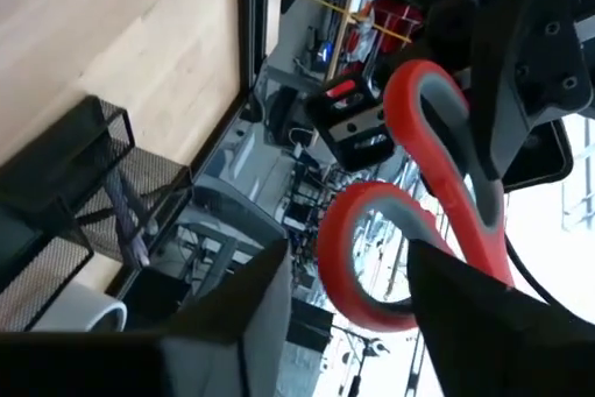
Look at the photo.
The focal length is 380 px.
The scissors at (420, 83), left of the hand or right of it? right
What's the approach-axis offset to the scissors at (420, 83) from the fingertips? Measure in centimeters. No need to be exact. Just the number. 3
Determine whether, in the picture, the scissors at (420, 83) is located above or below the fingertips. above
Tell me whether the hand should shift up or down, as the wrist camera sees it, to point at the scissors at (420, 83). up
